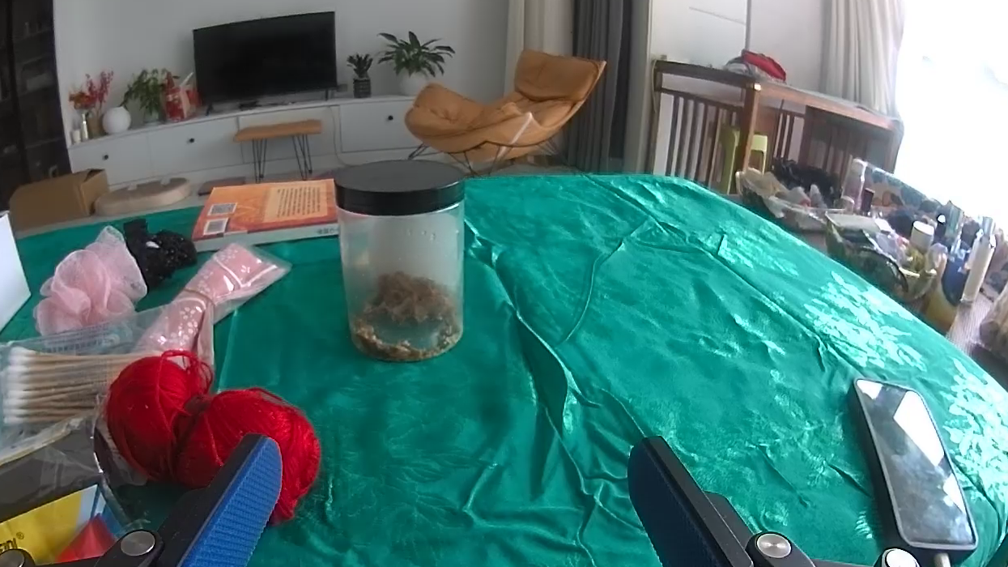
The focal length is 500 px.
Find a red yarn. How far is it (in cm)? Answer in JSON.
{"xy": [206, 425], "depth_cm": 19.6}
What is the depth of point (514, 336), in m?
0.358
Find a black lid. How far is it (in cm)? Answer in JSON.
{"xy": [399, 191], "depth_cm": 28.1}
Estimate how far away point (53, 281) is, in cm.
29.0
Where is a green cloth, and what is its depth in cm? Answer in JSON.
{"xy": [618, 352], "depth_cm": 34.0}
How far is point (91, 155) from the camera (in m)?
2.404
